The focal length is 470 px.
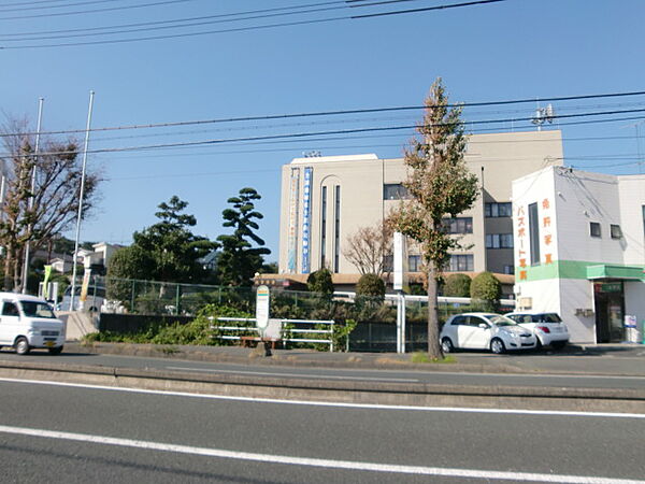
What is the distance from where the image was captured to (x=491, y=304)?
27.4 metres

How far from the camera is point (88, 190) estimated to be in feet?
104

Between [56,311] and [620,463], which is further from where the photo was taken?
[56,311]

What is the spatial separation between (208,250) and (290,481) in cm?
3047

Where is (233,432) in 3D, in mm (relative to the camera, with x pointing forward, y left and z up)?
(4949, 927, -1994)

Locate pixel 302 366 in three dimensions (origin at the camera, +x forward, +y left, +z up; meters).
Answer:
(13.89, 0.58, -3.64)

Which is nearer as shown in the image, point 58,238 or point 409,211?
point 409,211

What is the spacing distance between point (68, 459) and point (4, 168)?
26.6m

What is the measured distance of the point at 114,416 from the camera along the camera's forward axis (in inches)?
219

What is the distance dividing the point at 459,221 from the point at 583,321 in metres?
25.4

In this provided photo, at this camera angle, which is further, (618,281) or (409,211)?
(618,281)

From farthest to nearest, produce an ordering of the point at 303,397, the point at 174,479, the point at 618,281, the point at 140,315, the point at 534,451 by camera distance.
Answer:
the point at 618,281, the point at 140,315, the point at 303,397, the point at 534,451, the point at 174,479

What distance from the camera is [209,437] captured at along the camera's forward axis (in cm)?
479

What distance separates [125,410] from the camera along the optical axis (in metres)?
5.87

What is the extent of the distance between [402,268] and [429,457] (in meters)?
13.4

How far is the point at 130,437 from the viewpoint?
4785 mm

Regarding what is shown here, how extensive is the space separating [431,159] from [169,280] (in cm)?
2177

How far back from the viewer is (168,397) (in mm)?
6633

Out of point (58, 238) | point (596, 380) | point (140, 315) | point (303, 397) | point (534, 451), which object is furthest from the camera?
point (58, 238)

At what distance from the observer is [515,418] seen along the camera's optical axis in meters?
5.56

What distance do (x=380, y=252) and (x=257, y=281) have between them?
11467 mm

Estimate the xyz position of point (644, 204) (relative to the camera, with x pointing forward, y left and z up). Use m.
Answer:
(23.97, -16.30, 1.88)

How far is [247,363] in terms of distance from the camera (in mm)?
14398
